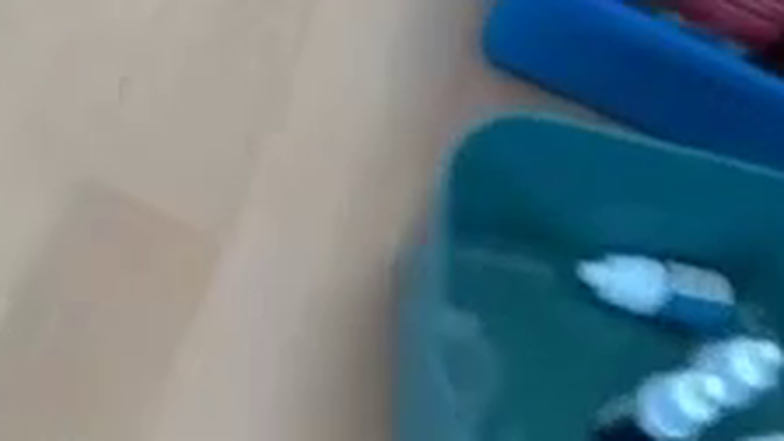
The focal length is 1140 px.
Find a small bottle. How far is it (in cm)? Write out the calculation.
Position in the image: (666, 292)
Opposite edges: (578, 269), (734, 308)
Size in the image = sqrt((734 - 578)^2 + (308 - 269)^2) = 161 px
Physical size: about 5.1 cm
Depth = focal length * physical size / size in the image = 1140 * 5.1 / 161 = 36.1 cm
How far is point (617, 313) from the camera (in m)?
0.357
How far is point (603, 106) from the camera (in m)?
0.380
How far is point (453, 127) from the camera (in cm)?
36.8
